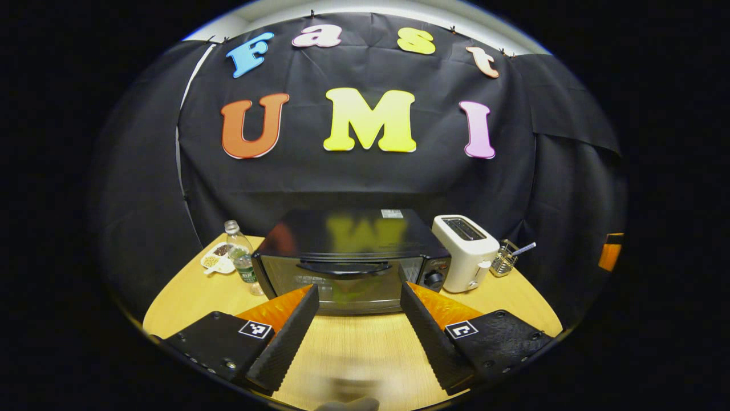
From the camera, how far is the plastic bottle at (242, 260)? Tell me briefly.
=> It's roughly 29.6 centimetres from the lens.
Depth of the white toaster at (465, 251) from the viewer? Tell me briefly.
=> Close to 31.1 centimetres.
What's the as-the-crow-flies distance from the black electric oven at (351, 257) to the surface at (226, 146)? Tell me briefly.
=> Estimated: 68.5 centimetres.
Depth-wise, the surface at (314, 131) or the black electric oven at (351, 257): which comes first? Tell me briefly.
=> The black electric oven at (351, 257) is nearer the lens.
Give me the direct distance from the plastic bottle at (242, 260) to the white toaster at (465, 251). Tell me briefly.
=> Straight line: 44.5 centimetres.
What's the distance from my viewpoint to the surface at (226, 146)? Tell me briefly.
=> 52.1 centimetres or so.
